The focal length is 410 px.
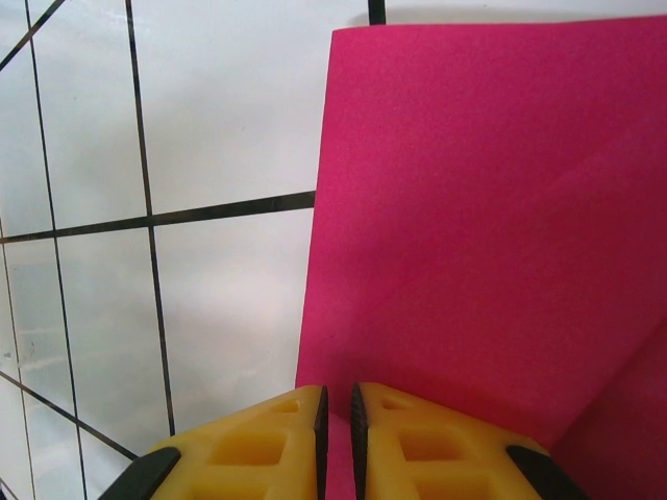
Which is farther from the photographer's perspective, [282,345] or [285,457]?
[282,345]

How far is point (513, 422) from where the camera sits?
0.072 metres

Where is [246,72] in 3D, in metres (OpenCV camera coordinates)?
(-0.023, -0.048, 0.109)

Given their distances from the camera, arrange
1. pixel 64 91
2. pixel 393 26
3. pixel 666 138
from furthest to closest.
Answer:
pixel 64 91
pixel 393 26
pixel 666 138

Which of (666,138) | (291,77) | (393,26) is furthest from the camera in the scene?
(291,77)

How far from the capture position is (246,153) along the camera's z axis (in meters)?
0.112

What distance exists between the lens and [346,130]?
0.279 ft

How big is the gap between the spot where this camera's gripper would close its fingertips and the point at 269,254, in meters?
0.043

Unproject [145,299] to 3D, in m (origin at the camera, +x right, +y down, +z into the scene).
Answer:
(-0.071, 0.017, 0.156)

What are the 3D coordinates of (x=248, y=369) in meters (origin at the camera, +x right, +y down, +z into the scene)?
(-0.025, 0.034, 0.121)

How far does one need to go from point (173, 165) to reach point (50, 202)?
12.0cm

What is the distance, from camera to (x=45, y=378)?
0.244 meters

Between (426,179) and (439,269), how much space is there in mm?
17

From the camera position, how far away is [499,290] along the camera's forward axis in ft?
0.230

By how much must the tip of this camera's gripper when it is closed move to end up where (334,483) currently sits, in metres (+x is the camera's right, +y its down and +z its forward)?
(-0.002, 0.020, 0.004)

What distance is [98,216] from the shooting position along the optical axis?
0.573 feet

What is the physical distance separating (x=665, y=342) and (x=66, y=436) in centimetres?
27.9

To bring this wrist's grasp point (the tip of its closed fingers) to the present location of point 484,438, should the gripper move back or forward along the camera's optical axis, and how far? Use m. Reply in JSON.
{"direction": "back", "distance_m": 0.027}

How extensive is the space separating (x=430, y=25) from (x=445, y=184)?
0.094 feet

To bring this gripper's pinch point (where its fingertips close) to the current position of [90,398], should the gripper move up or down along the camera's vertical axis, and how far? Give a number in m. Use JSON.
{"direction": "down", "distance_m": 0.037}

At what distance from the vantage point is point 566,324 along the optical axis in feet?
0.212

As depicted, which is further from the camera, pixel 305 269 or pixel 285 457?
pixel 305 269

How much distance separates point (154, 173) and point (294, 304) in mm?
75

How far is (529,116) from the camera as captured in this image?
2.53 inches

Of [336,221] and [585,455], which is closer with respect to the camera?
[585,455]

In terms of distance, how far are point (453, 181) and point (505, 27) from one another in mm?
26

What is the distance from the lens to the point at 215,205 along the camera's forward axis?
12.3 cm
